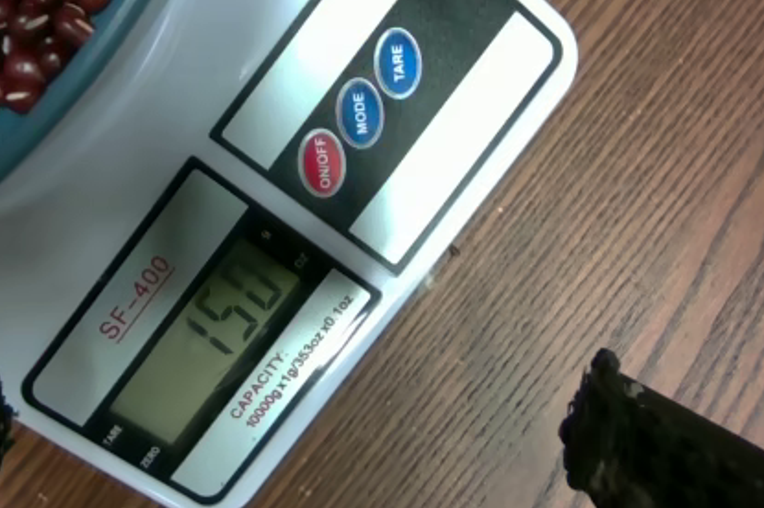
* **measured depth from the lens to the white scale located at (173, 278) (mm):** 136
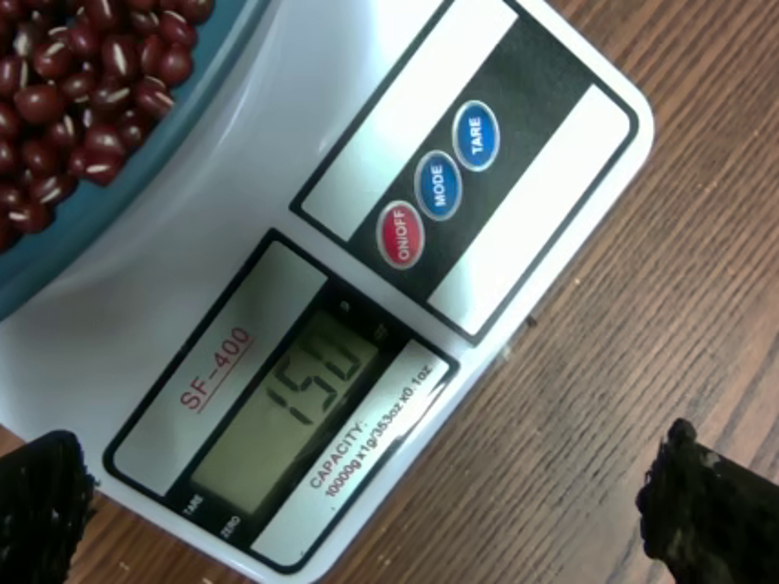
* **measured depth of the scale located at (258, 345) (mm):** 136
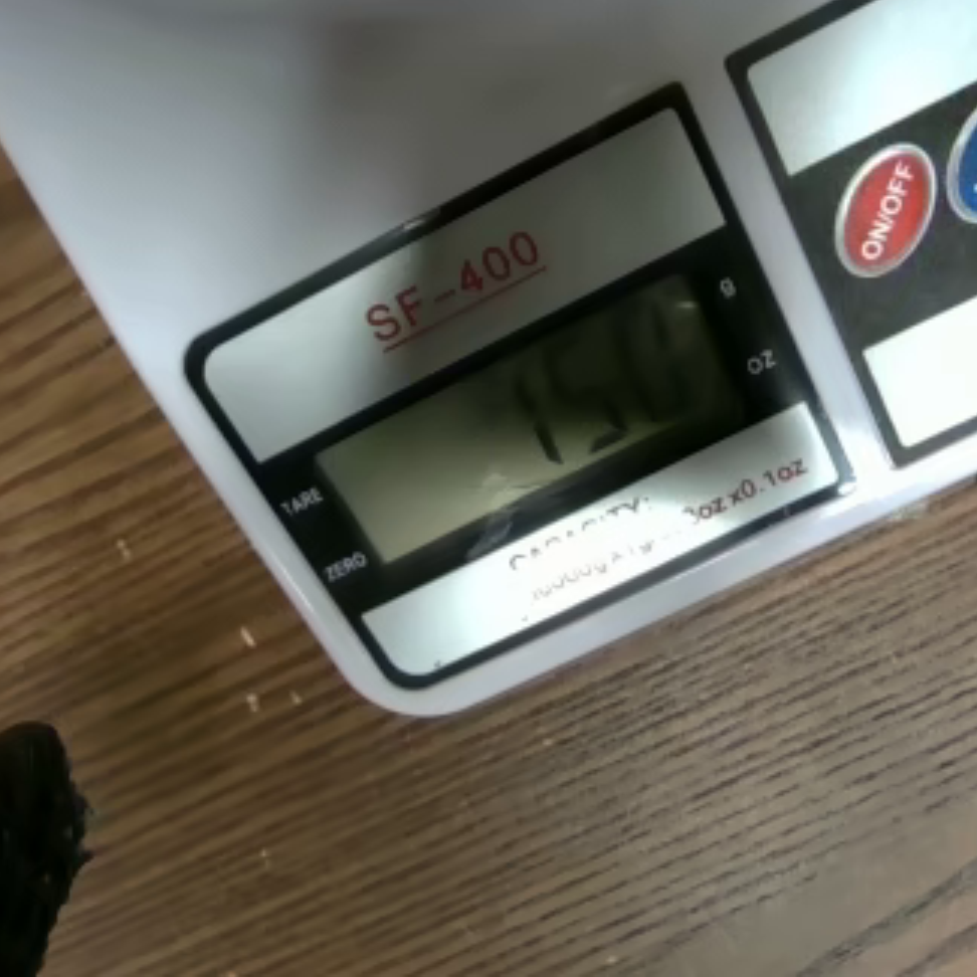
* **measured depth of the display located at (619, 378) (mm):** 122
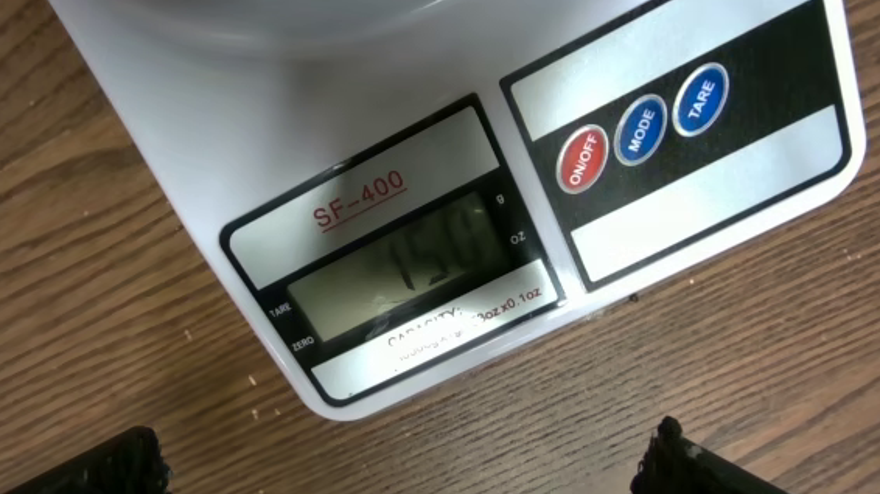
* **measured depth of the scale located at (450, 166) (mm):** 115
